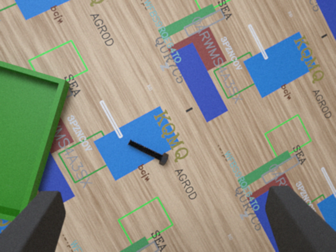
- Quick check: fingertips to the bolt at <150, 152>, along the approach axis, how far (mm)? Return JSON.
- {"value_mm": 177}
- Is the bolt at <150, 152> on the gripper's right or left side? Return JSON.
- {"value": "left"}
